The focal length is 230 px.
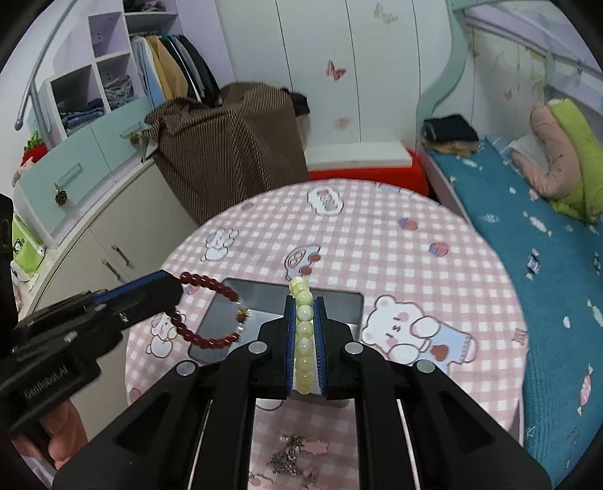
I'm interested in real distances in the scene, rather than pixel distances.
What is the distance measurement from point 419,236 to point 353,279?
0.13 m

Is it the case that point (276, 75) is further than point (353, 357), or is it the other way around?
point (276, 75)

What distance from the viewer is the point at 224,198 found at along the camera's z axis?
90.0 cm

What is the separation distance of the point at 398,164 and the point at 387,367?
1.28 metres

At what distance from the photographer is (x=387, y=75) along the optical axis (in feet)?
3.39

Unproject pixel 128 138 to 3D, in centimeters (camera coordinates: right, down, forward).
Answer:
(-73.8, -45.4, 71.1)

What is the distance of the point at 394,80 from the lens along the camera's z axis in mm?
1043

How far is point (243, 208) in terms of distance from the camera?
45.0cm

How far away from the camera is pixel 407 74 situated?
0.99 meters

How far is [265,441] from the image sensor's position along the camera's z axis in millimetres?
162

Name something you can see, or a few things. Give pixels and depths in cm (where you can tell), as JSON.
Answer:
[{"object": "pale yellow-green bead bracelet", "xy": [303, 332]}, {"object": "grey metal box", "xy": [263, 294]}, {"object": "pink checked cloth", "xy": [377, 241], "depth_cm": 32.3}, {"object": "teal bed", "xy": [528, 234]}]

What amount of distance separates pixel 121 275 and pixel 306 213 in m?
0.72

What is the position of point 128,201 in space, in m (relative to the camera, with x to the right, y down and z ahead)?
(-0.653, -0.167, 0.692)

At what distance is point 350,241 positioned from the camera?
1.093 feet

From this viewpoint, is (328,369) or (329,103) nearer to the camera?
(328,369)

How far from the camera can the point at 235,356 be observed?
72mm

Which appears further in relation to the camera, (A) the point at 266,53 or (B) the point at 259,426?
(A) the point at 266,53

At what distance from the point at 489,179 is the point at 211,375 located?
4.139 feet
